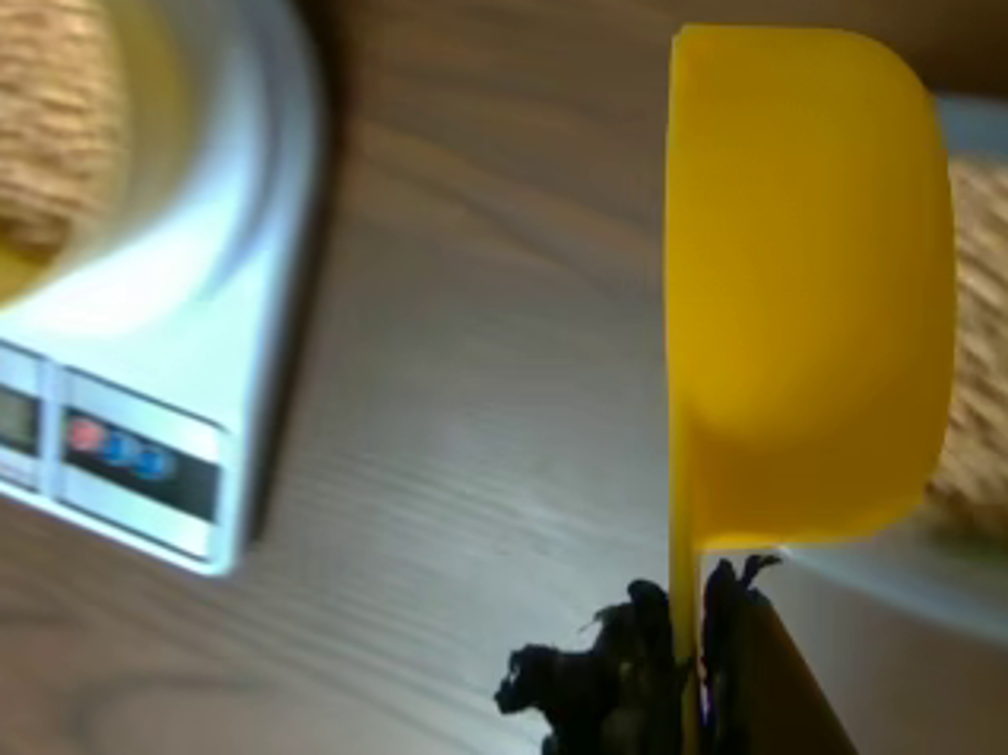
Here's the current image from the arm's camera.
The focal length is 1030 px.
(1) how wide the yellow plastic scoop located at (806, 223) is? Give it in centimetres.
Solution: approx. 2.9 cm
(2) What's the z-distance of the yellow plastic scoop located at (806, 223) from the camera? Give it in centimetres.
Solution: approx. 10.1 cm
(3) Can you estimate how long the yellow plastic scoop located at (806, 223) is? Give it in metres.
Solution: approx. 0.054 m
